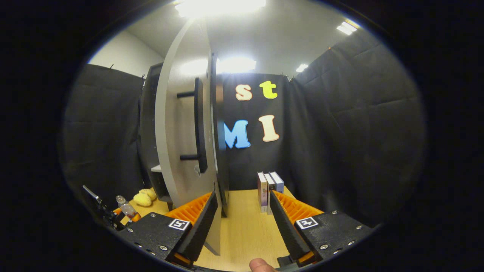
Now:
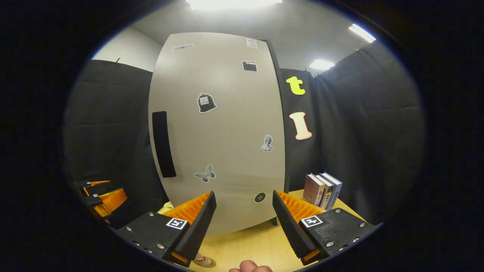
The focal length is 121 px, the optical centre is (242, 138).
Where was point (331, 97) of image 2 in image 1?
[301, 99]
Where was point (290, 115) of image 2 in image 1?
[259, 118]
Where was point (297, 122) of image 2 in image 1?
[265, 125]
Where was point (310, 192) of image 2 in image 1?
[259, 189]
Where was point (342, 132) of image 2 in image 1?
[310, 134]
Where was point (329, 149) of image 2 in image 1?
[297, 151]
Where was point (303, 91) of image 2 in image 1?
[275, 95]
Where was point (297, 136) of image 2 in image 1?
[264, 138]
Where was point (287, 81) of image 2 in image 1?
[260, 85]
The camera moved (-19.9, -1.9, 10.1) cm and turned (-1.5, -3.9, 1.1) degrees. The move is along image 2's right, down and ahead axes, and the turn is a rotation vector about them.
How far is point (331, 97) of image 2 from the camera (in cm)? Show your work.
Match in image 1: (301, 99)
Lens distortion: too large to triangulate
Depth by eye ~ 82.9 cm
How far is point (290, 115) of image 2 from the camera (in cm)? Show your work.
Match in image 1: (259, 118)
Lens distortion: too large to triangulate
Depth by eye ~ 97.8 cm
